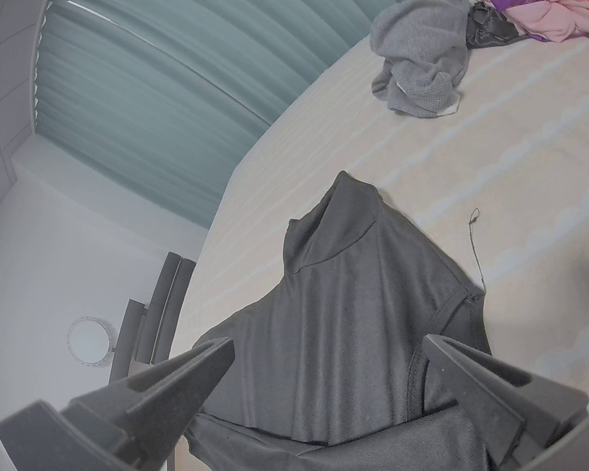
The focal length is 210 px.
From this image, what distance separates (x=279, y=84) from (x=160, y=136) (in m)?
1.127

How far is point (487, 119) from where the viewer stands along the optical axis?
0.146 m

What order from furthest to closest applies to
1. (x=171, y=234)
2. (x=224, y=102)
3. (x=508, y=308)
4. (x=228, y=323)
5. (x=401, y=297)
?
(x=171, y=234)
(x=224, y=102)
(x=228, y=323)
(x=401, y=297)
(x=508, y=308)

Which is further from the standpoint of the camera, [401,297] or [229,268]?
[229,268]

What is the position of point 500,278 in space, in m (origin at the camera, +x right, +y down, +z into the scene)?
(0.142, 0.030, 0.101)

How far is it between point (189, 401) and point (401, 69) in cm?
36.2

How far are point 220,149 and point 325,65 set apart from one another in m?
1.049

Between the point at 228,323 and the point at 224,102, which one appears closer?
the point at 228,323

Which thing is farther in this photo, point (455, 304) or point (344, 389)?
point (344, 389)

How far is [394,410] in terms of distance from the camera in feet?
0.365

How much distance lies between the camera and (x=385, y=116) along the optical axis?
0.958ft

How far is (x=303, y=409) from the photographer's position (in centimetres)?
17.6

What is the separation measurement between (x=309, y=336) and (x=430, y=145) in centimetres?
26.0

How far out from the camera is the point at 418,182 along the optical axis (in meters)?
0.194

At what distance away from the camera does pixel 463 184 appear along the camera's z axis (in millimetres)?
151

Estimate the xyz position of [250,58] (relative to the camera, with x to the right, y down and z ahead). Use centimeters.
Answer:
(-31.8, -113.5, 109.6)

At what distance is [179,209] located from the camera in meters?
2.344

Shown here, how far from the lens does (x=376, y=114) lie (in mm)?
317

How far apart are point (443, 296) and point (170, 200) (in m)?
2.637

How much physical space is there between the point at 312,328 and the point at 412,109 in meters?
0.303

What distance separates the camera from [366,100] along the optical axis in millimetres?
372

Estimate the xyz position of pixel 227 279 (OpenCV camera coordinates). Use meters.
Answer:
(-0.174, 0.112, 0.526)

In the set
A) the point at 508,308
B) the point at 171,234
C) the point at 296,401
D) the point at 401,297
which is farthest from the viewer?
the point at 171,234
